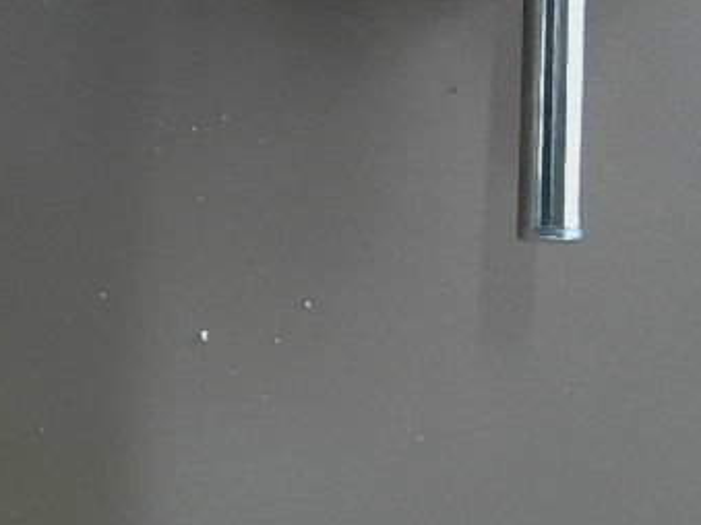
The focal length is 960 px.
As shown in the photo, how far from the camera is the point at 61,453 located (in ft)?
1.080

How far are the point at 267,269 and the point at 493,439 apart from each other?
3.92 inches

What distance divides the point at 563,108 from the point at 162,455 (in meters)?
0.178

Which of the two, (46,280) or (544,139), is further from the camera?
(46,280)

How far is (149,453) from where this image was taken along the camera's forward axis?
0.332 m

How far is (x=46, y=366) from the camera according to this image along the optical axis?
0.326 meters

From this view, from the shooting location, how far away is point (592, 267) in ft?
1.117

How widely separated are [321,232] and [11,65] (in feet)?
0.393

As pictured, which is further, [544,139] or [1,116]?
[1,116]

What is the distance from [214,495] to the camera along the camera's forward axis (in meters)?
0.335

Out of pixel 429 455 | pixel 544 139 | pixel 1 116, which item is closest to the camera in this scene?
pixel 544 139

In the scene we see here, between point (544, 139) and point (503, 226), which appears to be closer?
point (544, 139)

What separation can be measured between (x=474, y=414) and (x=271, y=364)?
0.073 m

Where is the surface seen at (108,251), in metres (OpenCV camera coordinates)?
(-0.083, -0.004, 0.325)

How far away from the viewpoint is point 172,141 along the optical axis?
32.4 cm

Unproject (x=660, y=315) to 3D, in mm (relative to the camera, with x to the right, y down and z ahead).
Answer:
(109, 18, 344)

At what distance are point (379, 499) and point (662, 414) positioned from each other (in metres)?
0.105

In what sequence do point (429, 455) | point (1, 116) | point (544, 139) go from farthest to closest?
point (429, 455) > point (1, 116) > point (544, 139)

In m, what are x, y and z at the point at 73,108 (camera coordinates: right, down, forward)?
(-0.094, -0.052, 0.320)

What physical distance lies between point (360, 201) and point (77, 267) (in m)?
0.100

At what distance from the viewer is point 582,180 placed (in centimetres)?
33.8

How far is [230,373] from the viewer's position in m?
0.332

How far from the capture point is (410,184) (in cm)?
33.2
